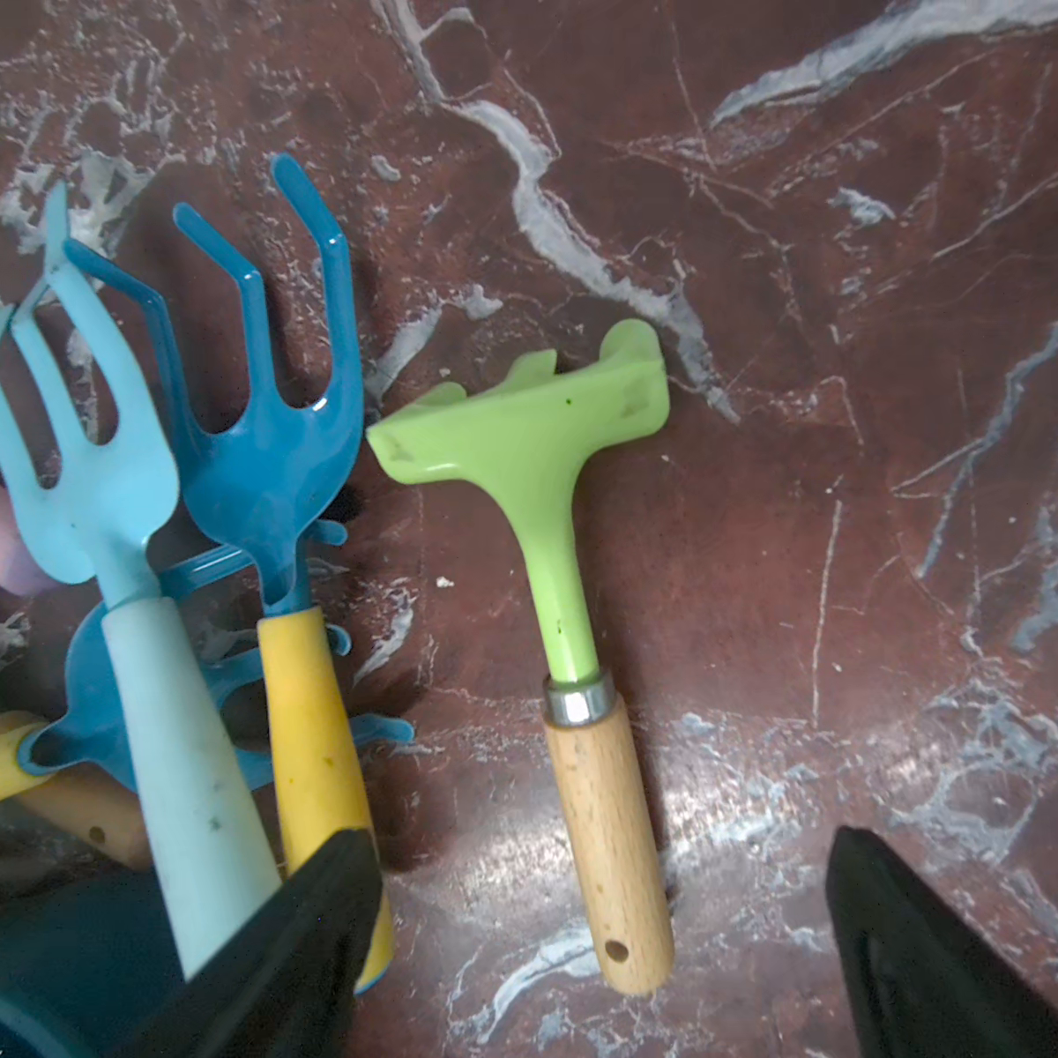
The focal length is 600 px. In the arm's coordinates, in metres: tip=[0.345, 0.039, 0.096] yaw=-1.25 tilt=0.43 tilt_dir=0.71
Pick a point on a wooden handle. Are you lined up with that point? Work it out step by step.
Wooden handle: pixel (592, 755)
Spot straight below the gripper: (651, 682)
Error right in the picture ≈ -0.013 m
Error up in the picture ≈ -0.009 m
Picture right, in the arm's axes = (cos(yaw), sin(yaw)) = (cos(-1.25), sin(-1.25)) = (0.315, -0.949)
Picture up, in the arm's axes = (-sin(yaw), cos(yaw)) = (0.949, 0.315)
Move = error right · picture right + error up · picture up = -0.013 · (0.315, -0.949) + (-0.009) · (0.949, 0.315) = (-0.013, 0.010) m
New position = tip + move = (0.345, 0.039) + (-0.013, 0.010) = (0.332, 0.049) m
Length of the move = √((-0.013)² + 0.010²) = 0.016 m
Lined up (within 0.02 m)? 0.016 < 0.02, so yes
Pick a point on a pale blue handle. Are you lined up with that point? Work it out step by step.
Pale blue handle: pixel (217, 872)
Spot straight below the gripper: (651, 682)
Error right in the picture ≈ -0.109 m
Error up in the picture ≈ -0.039 m
Picture right, in the arm's axes = (cos(yaw), sin(yaw)) = (cos(-1.25), sin(-1.25)) = (0.315, -0.949)
Picture up, in the arm's axes = (-sin(yaw), cos(yaw)) = (0.949, 0.315)
Move = error right · picture right + error up · picture up = -0.109 · (0.315, -0.949) + (-0.039) · (0.949, 0.315) = (-0.071, 0.091) m
New position = tip + move = (0.345, 0.039) + (-0.071, 0.091) = (0.274, 0.130) m
Length of the move = √((-0.071)² + 0.091²) = 0.115 m
Lined up (within 0.02 m)? 0.115 ≥ 0.02, so no
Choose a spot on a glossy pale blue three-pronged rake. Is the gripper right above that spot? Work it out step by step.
Glossy pale blue three-pronged rake: pixel (87, 519)
Spot straight below the gripper: (651, 682)
Error right in the picture ≈ -0.165 m
Error up in the picture ≈ 0.045 m
Picture right, in the arm's axes = (cos(yaw), sin(yaw)) = (cos(-1.25), sin(-1.25)) = (0.315, -0.949)
Picture up, in the arm's axes = (-sin(yaw), cos(yaw)) = (0.949, 0.315)
Move = error right · picture right + error up · picture up = -0.165 · (0.315, -0.949) + 0.045 · (0.949, 0.315) = (-0.009, 0.171) m
New position = tip + move = (0.345, 0.039) + (-0.009, 0.171) = (0.336, 0.210) m
Length of the move = √((-0.009)² + 0.171²) = 0.171 m
Lined up (within 0.02 m)? 0.171 ≥ 0.02, so no
